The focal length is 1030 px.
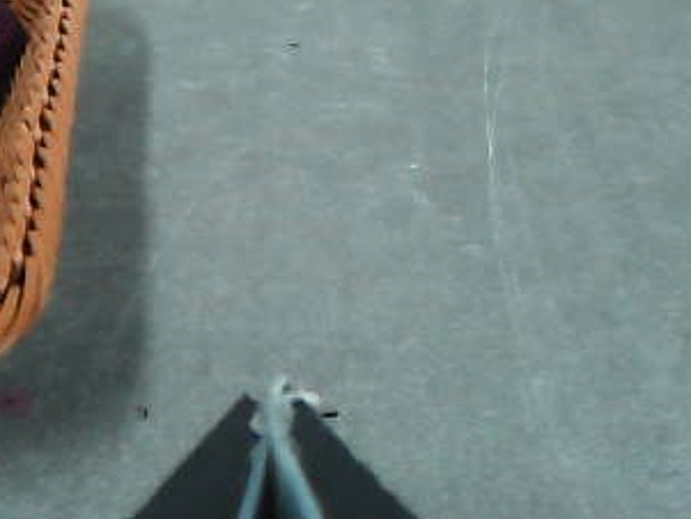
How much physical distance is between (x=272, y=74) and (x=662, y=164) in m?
0.169

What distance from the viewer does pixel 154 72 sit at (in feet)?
1.455

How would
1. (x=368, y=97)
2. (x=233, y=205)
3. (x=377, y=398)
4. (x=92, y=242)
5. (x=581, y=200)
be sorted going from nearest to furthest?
(x=377, y=398) < (x=92, y=242) < (x=233, y=205) < (x=581, y=200) < (x=368, y=97)

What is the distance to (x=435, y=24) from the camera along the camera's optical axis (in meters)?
0.520

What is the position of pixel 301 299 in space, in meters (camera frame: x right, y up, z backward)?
(-0.014, -0.013, -0.333)

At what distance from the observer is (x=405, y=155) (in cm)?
41.3

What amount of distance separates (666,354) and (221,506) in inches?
10.31

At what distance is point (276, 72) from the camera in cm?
45.7

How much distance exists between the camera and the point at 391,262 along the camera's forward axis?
0.354m

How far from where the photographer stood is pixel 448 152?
16.48 inches

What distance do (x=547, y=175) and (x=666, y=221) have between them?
48 mm

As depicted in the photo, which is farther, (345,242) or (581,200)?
(581,200)

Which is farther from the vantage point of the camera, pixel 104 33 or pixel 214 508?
pixel 104 33

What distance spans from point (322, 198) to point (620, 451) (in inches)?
5.58

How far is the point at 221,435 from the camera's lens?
113mm

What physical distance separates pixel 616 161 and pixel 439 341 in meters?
0.146

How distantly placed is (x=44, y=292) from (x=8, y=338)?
1.9 centimetres

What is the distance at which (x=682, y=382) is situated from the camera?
324 millimetres

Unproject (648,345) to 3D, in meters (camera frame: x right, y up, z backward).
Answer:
(0.096, -0.027, -0.336)

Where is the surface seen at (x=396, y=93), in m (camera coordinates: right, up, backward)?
(0.022, 0.073, -0.454)

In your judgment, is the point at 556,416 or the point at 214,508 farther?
the point at 556,416

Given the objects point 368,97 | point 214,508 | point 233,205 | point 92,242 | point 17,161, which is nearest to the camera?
point 214,508

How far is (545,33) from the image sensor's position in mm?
525
